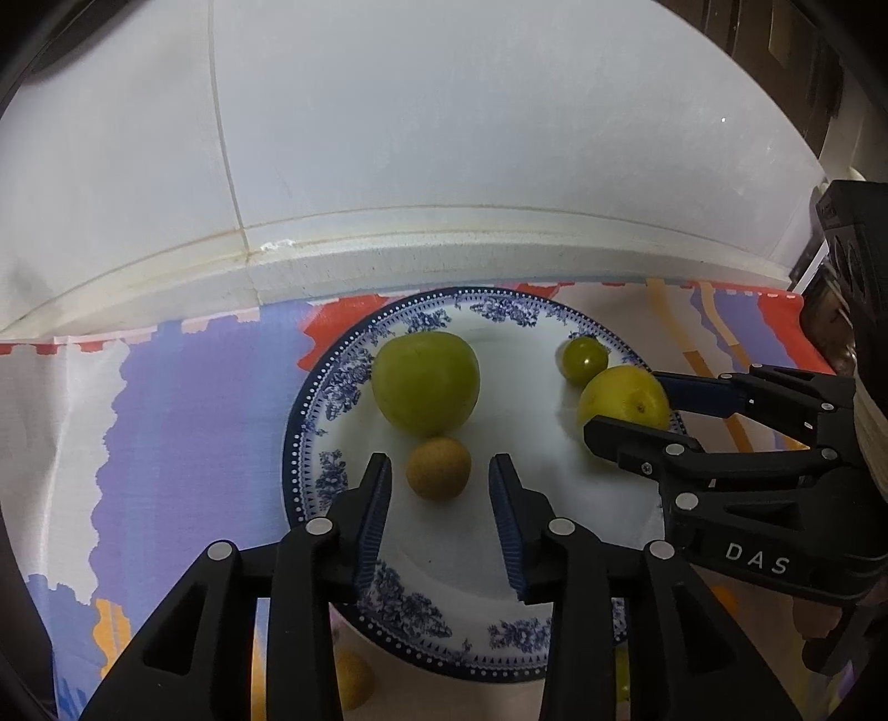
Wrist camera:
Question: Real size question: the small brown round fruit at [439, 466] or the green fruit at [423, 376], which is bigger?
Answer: The green fruit.

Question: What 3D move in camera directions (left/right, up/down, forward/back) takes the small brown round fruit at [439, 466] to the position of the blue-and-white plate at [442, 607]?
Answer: Right 0.1 cm, then down 5.6 cm, then back 1.9 cm.

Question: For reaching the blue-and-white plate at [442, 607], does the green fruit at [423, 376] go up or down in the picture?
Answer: Down.

